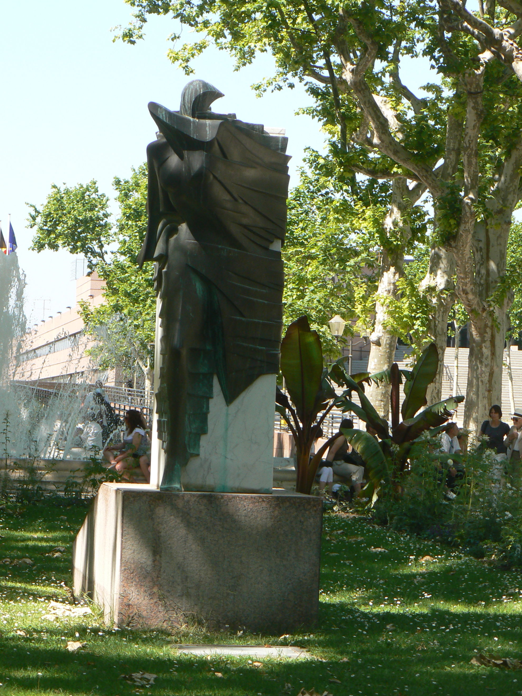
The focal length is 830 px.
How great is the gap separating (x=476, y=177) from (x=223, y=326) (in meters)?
11.4

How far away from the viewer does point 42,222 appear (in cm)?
4352

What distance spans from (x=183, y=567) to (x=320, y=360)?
17.8 feet

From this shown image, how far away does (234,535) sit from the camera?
5.35 m

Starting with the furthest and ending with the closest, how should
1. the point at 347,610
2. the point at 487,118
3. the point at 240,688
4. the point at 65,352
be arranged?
the point at 65,352
the point at 487,118
the point at 347,610
the point at 240,688

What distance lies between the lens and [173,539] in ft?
17.3

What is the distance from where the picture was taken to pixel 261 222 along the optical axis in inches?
227

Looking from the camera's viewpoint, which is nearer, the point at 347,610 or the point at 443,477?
the point at 347,610

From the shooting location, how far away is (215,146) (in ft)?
18.3

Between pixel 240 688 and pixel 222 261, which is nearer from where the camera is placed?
pixel 240 688

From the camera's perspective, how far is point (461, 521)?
987cm

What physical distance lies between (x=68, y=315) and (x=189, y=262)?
7358 cm

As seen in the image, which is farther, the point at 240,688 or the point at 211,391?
the point at 211,391

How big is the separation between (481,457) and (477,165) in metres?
7.71

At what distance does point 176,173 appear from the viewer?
561 cm

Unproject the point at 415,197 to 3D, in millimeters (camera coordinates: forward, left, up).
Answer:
(20418, -3796, 3689)

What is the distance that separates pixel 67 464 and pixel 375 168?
9.72 meters

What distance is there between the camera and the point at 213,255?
5647 millimetres

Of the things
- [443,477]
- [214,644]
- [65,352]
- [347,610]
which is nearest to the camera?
[214,644]

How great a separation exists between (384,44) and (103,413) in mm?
9031

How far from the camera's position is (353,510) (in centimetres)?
1257

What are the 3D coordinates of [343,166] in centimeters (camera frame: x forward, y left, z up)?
(1801, -179, 394)

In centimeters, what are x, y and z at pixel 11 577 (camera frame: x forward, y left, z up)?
(679, 204, -187)
